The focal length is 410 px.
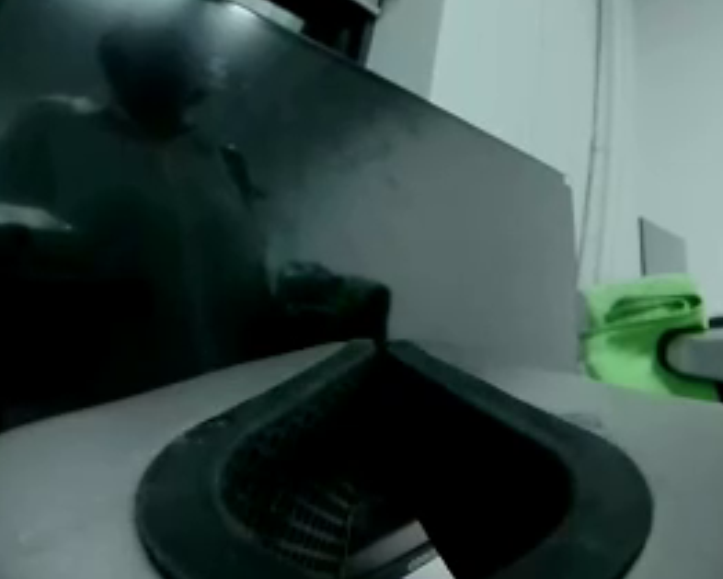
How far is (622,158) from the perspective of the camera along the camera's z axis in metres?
1.50

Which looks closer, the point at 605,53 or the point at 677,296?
the point at 677,296

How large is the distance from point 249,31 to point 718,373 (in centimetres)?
33.9

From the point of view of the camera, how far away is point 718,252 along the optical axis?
1416 millimetres

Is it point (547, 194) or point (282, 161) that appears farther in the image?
point (547, 194)

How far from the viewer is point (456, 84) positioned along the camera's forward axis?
84.1 centimetres

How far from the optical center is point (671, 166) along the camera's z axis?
1514mm

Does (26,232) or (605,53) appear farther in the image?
(605,53)

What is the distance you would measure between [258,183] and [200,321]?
74mm

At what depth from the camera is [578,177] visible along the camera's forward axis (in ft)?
4.74

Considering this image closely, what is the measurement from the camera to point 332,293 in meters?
0.25

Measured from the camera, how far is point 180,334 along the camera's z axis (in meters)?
0.19

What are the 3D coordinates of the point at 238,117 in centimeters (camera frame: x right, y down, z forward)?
(-6.5, -8.6, 19.7)

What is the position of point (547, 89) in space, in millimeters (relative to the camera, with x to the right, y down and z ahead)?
(613, -611, 1164)

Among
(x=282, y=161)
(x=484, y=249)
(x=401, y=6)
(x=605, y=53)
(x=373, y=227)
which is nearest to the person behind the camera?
(x=282, y=161)

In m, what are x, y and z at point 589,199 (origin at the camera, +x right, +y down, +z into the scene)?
(0.920, -0.314, 1.544)

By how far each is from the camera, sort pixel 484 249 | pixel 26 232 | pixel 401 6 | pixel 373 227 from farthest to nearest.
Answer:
1. pixel 401 6
2. pixel 484 249
3. pixel 373 227
4. pixel 26 232

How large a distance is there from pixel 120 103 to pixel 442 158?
240 millimetres

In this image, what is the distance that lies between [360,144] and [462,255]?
137mm

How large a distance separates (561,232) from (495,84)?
64.5cm

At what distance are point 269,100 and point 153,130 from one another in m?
0.07

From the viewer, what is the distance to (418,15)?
0.81 m

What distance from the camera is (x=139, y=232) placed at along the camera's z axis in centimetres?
17.3
